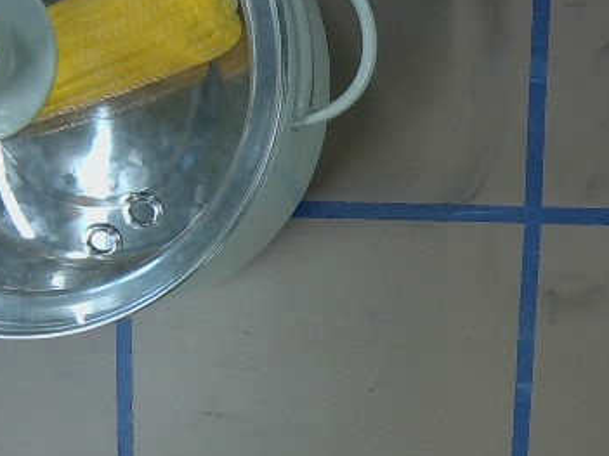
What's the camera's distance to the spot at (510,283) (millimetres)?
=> 463 millimetres.
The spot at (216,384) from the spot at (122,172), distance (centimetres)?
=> 14.3 centimetres.
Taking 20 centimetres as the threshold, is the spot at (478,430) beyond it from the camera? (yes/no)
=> Yes.
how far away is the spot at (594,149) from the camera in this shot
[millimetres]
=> 449 millimetres.
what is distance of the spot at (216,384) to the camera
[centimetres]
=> 49.7 centimetres.
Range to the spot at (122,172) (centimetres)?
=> 44.0 centimetres.
